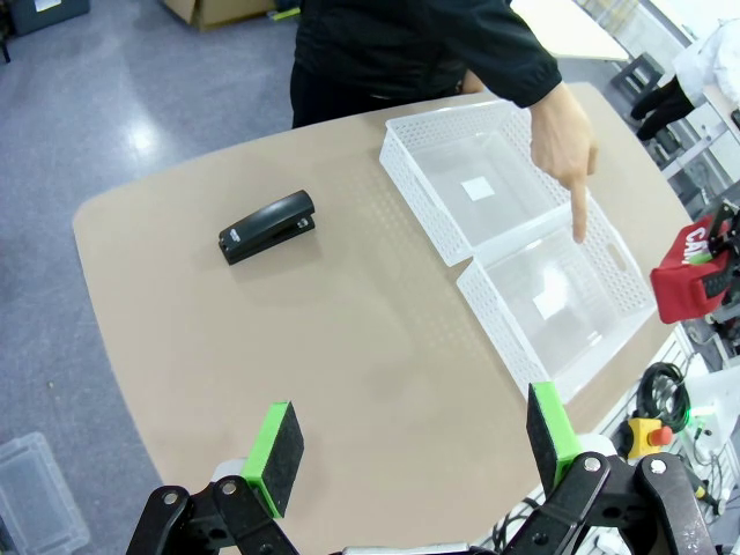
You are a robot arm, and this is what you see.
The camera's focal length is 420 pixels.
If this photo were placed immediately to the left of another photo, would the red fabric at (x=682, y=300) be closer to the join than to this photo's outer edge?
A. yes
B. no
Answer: A. yes
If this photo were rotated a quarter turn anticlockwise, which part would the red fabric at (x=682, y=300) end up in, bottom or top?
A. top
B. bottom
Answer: A. top
